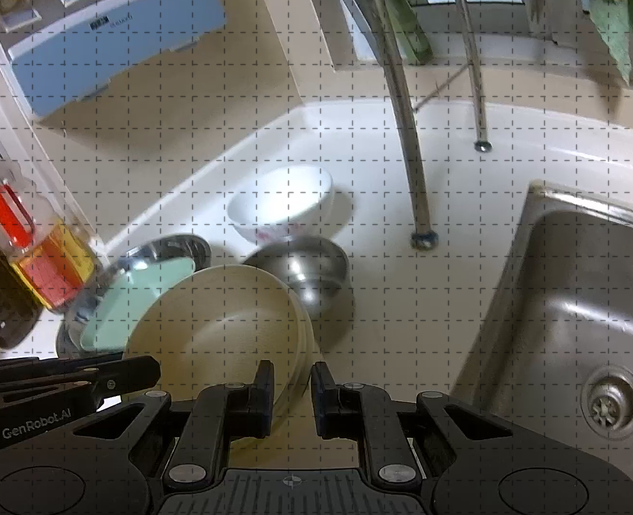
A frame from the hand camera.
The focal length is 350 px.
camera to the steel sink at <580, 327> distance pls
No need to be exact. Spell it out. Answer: forty-two centimetres
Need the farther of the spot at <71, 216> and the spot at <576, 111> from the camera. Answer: the spot at <71, 216>
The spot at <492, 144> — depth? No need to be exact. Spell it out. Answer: forty-nine centimetres
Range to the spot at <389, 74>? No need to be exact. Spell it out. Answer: twenty-six centimetres
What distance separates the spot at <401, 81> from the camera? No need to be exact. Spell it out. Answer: twenty-six centimetres
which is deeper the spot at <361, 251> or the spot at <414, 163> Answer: the spot at <361, 251>
